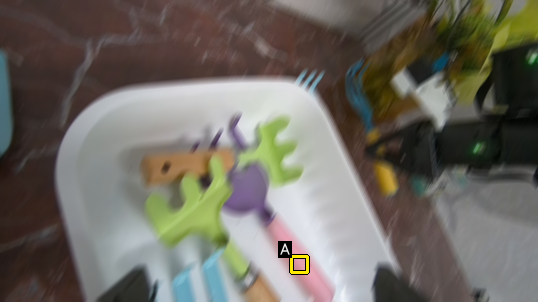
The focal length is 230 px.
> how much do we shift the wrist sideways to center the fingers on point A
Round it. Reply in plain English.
0.04 m to the right or so.
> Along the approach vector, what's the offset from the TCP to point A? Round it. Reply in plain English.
Looks like 0.10 m.
